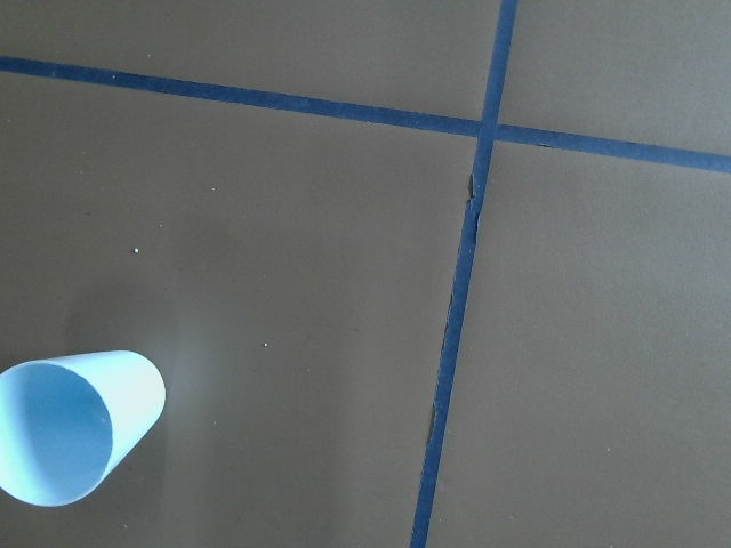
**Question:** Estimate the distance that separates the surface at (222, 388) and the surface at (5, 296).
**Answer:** About 161 mm.

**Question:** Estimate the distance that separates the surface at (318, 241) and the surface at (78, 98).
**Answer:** About 185 mm.

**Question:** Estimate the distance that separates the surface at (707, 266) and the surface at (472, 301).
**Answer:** About 146 mm.

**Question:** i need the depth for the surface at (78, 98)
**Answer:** The depth is 348 mm.

